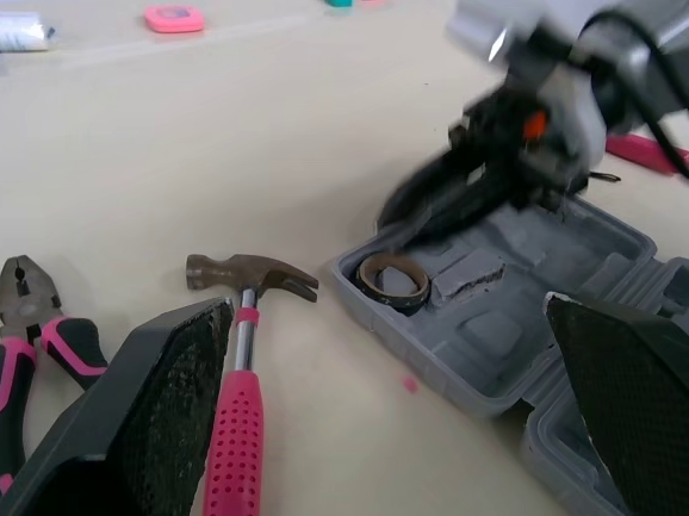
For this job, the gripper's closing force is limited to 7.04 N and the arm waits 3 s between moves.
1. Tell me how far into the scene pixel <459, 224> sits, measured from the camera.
10.7 inches
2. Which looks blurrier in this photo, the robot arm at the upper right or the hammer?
The robot arm at the upper right looks blurrier than the hammer.
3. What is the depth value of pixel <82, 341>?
8.1 inches
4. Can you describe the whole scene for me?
A hammer with a pink grip and a pair of pliers lie on a pale tabletop beside an open grey plastic case. Another robot arm reaches over the case from the upper right, and two dark gripper fingers show at the lower left and right. A few small items, including a pink one, sit near the back of the table.
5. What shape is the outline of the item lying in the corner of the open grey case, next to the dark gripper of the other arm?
Round
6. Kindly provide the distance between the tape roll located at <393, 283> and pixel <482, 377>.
2.7 inches
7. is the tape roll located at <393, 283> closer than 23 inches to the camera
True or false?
true
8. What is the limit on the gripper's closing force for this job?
The gripper's closing force is limited to 7.04 N.
